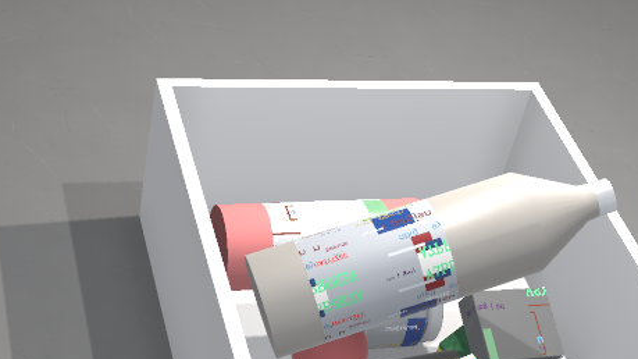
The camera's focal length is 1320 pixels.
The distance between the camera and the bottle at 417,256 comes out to 3.5 ft.
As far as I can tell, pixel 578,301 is 4.2 ft from the camera.
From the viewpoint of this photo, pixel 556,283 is 4.3 ft away.
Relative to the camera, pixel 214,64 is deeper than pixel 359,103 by 0.9 ft.
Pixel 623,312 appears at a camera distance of 3.9 ft.
